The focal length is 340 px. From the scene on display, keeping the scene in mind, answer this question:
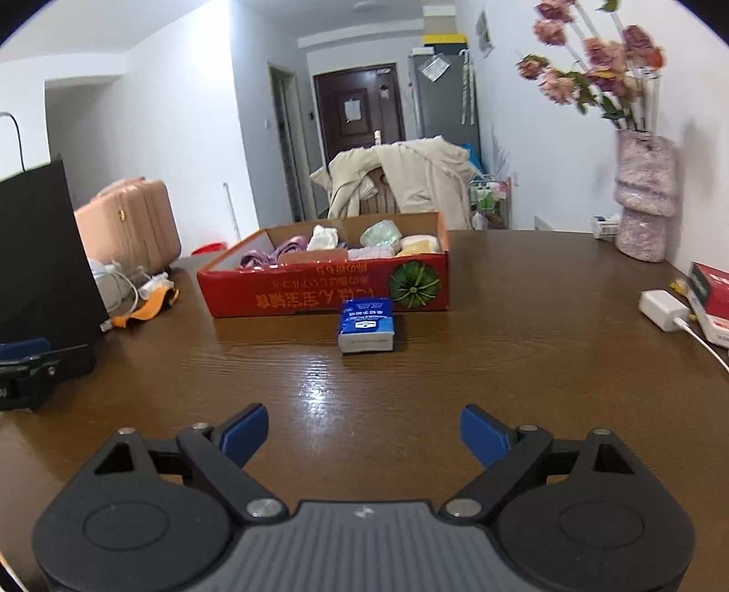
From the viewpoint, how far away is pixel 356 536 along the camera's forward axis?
0.05 metres

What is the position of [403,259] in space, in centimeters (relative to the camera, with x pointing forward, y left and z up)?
(35.3, -3.9, 7.4)

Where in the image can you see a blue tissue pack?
[367,324]

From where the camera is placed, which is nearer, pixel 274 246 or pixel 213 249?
pixel 274 246

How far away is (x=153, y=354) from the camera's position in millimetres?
381

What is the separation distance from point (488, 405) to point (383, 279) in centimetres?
18.2

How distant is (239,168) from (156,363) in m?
2.72

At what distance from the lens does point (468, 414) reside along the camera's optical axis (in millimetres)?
117

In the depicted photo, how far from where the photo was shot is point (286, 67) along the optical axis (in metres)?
3.03

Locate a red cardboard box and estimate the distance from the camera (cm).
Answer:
(328, 291), 38.9 cm

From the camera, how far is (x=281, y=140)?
3239 mm

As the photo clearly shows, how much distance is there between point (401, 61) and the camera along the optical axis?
11.308 ft

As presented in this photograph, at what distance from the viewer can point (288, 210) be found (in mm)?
3405

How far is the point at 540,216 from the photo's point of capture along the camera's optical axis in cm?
129.5

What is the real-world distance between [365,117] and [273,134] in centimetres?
169.6

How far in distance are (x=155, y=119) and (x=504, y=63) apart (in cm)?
298.6

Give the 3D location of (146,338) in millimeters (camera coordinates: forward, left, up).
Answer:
(424, 325, -14)

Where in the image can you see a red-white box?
[711, 296]

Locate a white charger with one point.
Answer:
[663, 309]

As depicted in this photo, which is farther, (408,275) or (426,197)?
(426,197)

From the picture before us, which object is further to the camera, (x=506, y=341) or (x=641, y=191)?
(x=641, y=191)
